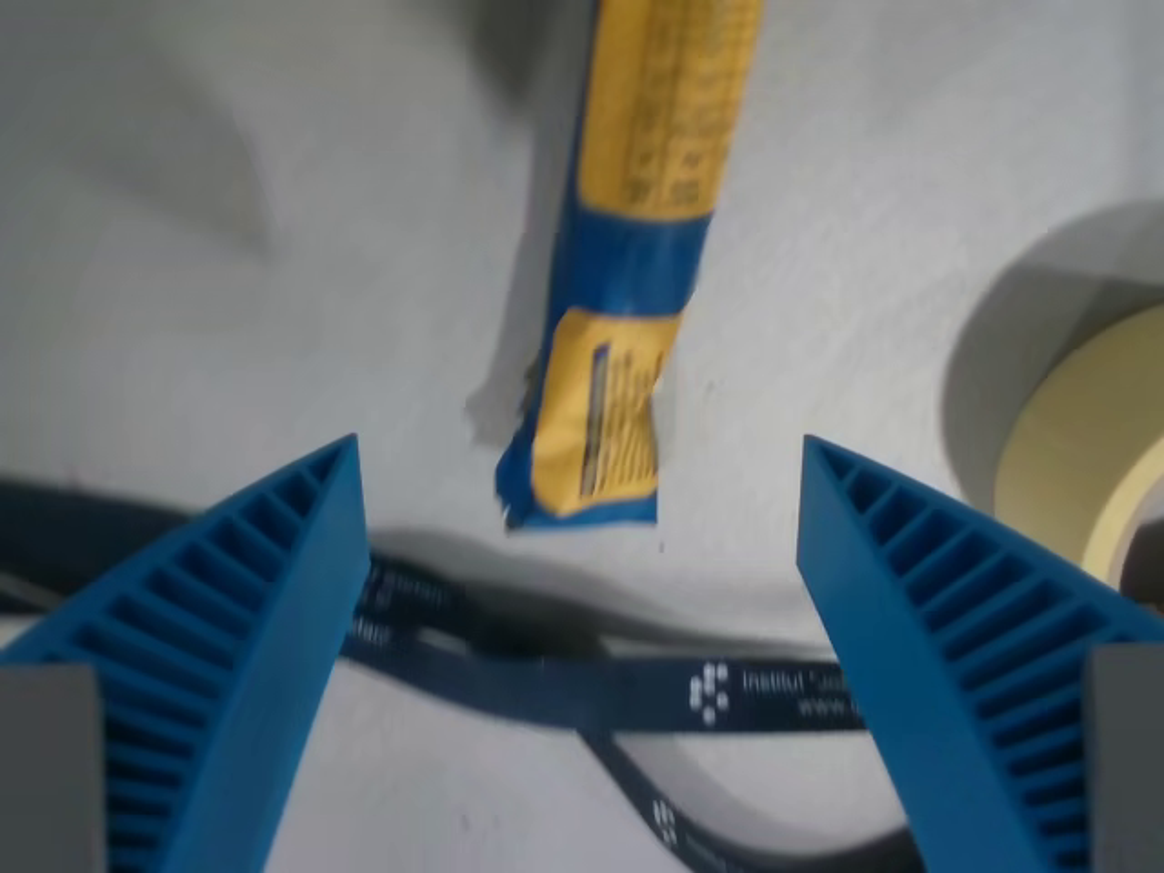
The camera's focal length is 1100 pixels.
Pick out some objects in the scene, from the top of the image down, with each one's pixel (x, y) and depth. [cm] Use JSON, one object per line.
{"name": "beige tape roll", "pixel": [1081, 468], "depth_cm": 25.1}
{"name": "black lanyard", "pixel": [413, 626], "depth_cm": 28.3}

